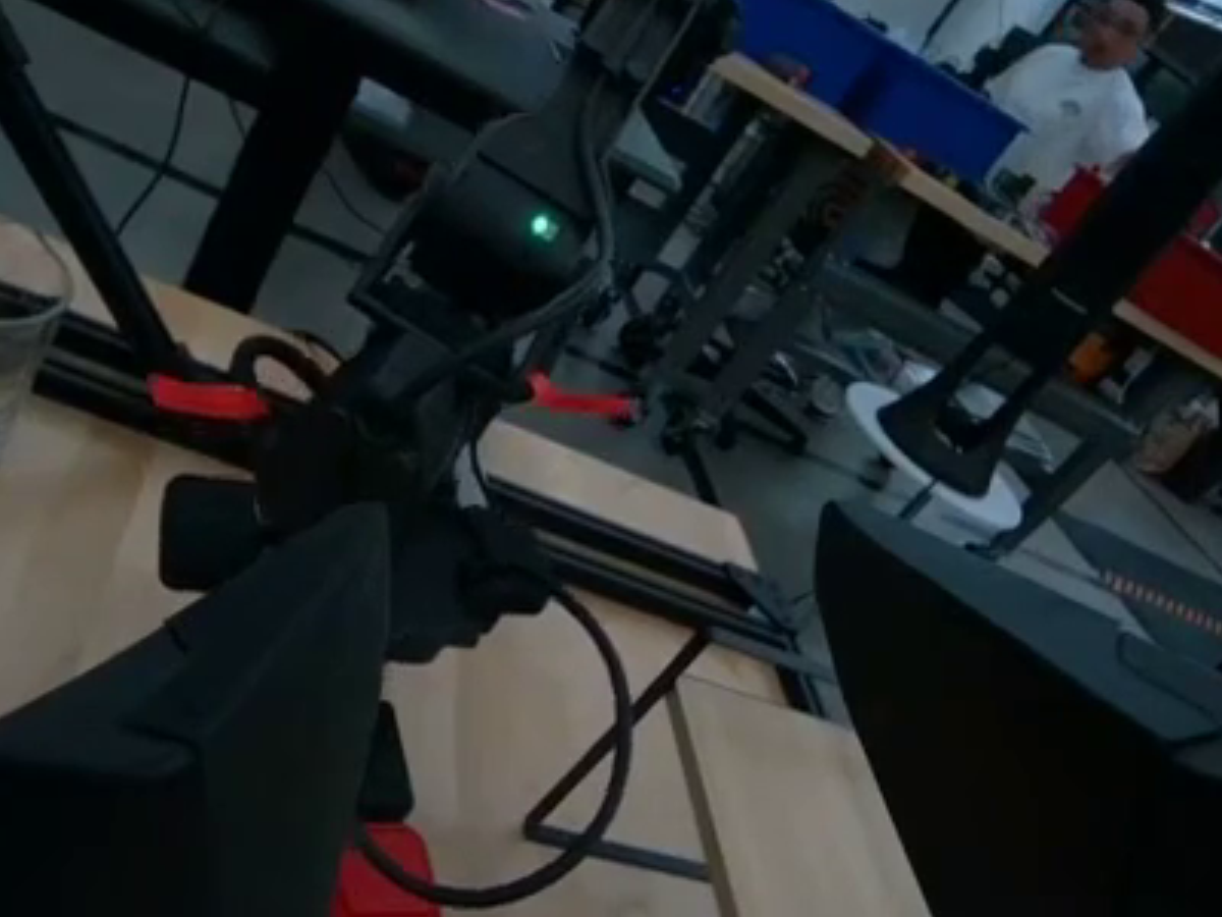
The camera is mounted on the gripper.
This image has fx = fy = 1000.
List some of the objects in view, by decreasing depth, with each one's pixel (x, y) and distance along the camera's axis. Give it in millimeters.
blue plastic bin: [905, 99]; 2540 mm
white round stool: [994, 511]; 1877 mm

